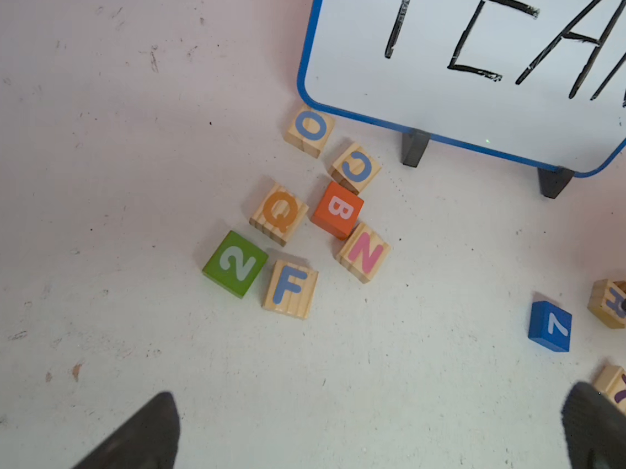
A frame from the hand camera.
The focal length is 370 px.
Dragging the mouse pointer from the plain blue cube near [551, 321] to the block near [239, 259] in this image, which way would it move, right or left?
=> left
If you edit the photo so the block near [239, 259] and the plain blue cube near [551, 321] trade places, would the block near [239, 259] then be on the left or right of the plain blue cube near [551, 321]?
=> right
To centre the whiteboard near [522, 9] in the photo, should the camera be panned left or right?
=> right
